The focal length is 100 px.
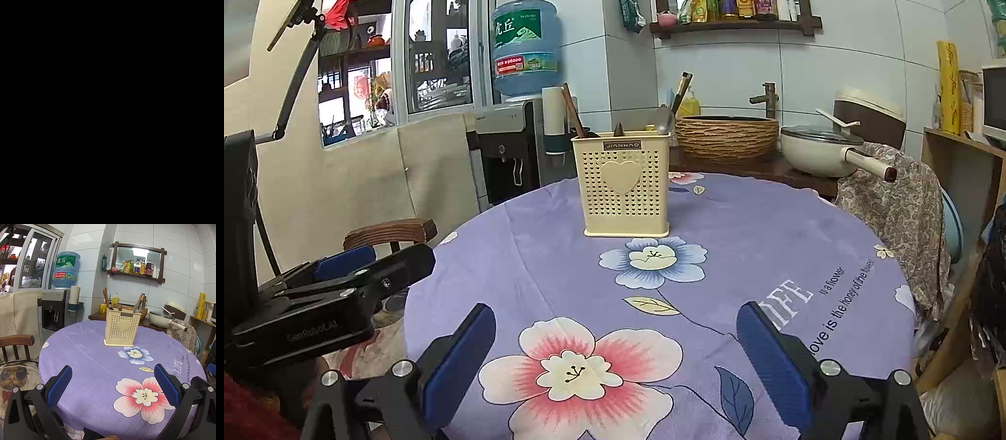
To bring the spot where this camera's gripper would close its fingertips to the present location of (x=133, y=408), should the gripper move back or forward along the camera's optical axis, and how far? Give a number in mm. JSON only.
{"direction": "forward", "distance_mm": 36}

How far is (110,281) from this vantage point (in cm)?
129.9

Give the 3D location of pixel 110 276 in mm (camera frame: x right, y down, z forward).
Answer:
(27, -777, 1278)

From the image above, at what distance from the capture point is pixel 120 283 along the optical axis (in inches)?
50.22

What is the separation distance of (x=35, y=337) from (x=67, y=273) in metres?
0.737

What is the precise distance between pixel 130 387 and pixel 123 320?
0.836 ft

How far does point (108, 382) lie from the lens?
0.242 meters

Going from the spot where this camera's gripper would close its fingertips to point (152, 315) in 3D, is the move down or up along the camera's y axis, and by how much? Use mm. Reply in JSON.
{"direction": "up", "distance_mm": 198}

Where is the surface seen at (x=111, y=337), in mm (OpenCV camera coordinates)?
(13, 23, 429)

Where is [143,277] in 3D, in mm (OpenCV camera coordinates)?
(439, -707, 1110)

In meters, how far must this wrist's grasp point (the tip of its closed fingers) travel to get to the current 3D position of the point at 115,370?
0.178

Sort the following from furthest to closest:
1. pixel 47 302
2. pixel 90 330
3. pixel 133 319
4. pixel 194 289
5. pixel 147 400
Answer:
pixel 194 289, pixel 47 302, pixel 90 330, pixel 133 319, pixel 147 400

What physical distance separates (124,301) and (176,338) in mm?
827

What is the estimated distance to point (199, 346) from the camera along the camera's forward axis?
0.871 m

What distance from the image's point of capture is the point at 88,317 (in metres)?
1.103

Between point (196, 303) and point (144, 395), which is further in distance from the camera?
point (196, 303)

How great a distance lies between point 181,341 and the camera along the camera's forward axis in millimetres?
817

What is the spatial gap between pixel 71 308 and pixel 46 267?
624mm

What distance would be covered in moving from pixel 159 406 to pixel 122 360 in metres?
0.207

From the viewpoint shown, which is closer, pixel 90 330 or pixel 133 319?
pixel 133 319

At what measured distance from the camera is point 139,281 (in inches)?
47.16

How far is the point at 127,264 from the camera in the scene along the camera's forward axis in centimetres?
109.3

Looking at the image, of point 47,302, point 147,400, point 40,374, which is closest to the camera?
point 147,400

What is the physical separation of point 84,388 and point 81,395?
0.023 meters

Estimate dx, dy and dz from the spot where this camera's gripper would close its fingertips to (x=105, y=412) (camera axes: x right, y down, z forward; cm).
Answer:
(-1.3, 11.9, 2.8)

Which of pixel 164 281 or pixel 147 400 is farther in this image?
pixel 164 281

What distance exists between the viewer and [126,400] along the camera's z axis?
189 mm
